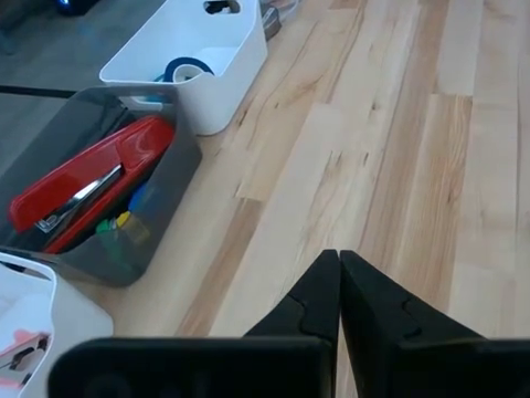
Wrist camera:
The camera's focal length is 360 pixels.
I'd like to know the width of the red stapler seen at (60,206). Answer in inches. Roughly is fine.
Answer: 2 in
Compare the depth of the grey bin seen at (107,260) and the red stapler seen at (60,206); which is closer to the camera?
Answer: the grey bin
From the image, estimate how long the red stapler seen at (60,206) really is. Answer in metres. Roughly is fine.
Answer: 0.16 m
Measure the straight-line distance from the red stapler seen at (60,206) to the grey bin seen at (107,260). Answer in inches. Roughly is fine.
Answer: 4 in
